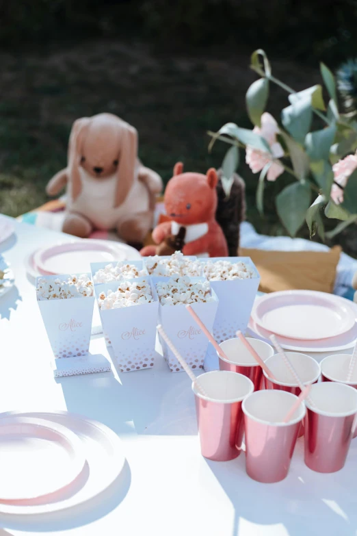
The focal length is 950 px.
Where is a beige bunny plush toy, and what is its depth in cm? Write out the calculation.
Position in the image: (107, 181)
Opposite edges: (91, 118), (123, 239)
Apparent span = √((123 - 91)² + (239 - 118)²) = 125 px
True span ≈ 30.2 cm
Distance from the camera = focal length × true span / apparent span = 950 × 30.2 / 125 = 229.5 cm
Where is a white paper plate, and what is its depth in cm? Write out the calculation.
Position in the image: (79, 255)
Opposite edges: (27, 262), (135, 250)
Apparent span = √((135 - 27)² + (262 - 250)²) = 109 px
True span ≈ 19.4 cm
Distance from the camera = focal length × true span / apparent span = 950 × 19.4 / 109 = 169.1 cm
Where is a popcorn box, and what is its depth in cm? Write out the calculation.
Position in the image: (70, 333)
Opposite edges: (54, 276), (83, 372)
Apparent span = √((83 - 54)² + (372 - 276)²) = 100 px
True span ≈ 14.1 cm
Distance from the camera = focal length × true span / apparent span = 950 × 14.1 / 100 = 133.9 cm
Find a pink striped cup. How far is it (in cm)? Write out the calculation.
Position in the image: (270, 434)
Opposite edges: (266, 482), (273, 389)
Apparent span = √((273 - 266)² + (482 - 389)²) = 93 px
True span ≈ 11.4 cm
Distance from the camera = focal length × true span / apparent span = 950 × 11.4 / 93 = 116.5 cm
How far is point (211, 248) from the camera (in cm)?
190.1
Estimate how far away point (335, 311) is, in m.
1.50
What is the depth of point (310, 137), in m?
0.97
